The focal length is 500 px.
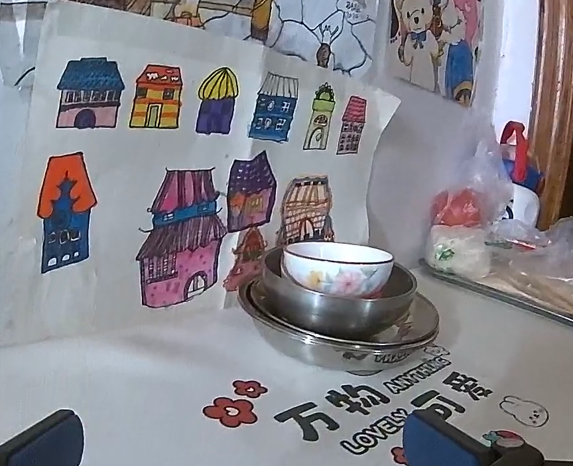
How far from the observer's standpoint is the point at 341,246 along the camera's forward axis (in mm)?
437

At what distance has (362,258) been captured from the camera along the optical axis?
1.398ft

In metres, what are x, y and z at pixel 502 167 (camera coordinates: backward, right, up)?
(-0.663, 0.310, 0.100)

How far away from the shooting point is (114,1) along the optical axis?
11.79 inches

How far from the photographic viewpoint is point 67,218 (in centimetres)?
31.6

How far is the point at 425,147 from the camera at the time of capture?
0.630m

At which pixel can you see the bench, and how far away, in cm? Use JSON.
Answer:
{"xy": [170, 368], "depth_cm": 31.5}

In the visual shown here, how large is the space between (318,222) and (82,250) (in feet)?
0.818

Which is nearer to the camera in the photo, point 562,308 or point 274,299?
point 274,299

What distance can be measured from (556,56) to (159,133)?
654mm

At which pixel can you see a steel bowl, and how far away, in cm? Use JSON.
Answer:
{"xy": [337, 309], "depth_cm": 34.5}

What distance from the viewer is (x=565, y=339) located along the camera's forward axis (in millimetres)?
478

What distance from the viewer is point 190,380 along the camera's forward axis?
307 mm

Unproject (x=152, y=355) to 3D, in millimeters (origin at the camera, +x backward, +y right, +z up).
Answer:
(-330, -93, -85)

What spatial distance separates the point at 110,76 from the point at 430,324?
306 millimetres

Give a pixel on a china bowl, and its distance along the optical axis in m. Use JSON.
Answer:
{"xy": [337, 267], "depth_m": 0.354}

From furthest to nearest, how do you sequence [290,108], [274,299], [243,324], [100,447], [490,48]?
[490,48] > [290,108] > [243,324] > [274,299] > [100,447]

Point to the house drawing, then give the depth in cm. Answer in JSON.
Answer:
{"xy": [197, 183], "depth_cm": 38.4}

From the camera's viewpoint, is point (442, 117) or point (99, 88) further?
point (442, 117)

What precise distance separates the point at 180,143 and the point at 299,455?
0.238 meters

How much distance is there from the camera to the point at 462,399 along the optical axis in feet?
1.094
